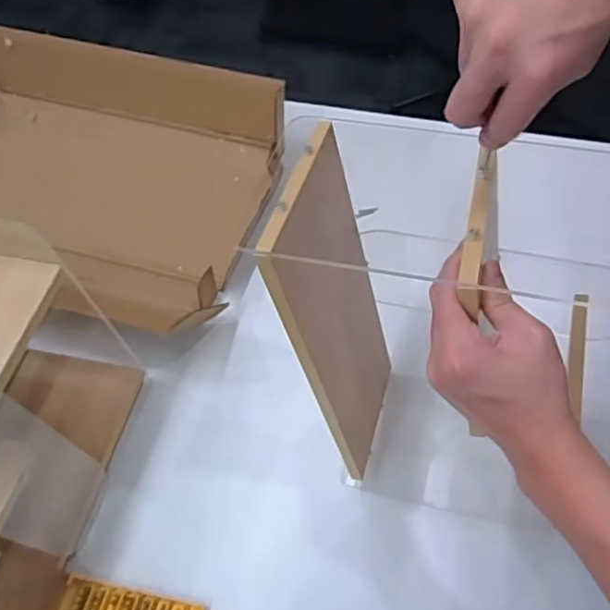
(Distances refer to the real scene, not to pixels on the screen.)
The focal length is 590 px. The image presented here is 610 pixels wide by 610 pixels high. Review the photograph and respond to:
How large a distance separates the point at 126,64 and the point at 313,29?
5.120 feet

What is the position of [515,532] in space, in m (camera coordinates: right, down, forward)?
(0.248, 0.269, 0.666)

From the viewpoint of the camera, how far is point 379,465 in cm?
68.4

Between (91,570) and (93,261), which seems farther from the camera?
(93,261)

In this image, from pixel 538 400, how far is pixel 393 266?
0.471 metres

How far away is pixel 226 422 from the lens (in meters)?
0.737

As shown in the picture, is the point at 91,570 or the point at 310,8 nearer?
the point at 91,570

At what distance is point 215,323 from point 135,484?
22.7 cm

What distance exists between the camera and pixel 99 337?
32.18 inches

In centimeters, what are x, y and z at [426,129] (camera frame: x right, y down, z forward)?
(20.2, -28.6, 95.8)

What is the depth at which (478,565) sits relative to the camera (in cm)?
64.6

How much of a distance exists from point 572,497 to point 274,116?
721 mm

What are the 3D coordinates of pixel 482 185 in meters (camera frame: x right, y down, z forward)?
(0.130, -0.087, 0.420)

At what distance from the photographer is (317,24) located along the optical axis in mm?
2309

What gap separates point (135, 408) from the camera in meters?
0.746

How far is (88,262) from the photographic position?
87.0 cm

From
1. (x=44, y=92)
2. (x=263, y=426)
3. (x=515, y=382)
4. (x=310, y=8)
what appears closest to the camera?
(x=515, y=382)

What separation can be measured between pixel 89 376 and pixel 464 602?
1.671ft

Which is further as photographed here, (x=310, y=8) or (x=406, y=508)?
(x=310, y=8)

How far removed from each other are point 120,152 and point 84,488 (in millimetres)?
564

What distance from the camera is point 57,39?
960mm

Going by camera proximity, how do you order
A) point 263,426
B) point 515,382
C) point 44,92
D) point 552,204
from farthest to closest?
1. point 44,92
2. point 552,204
3. point 263,426
4. point 515,382

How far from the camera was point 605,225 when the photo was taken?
30.82 inches
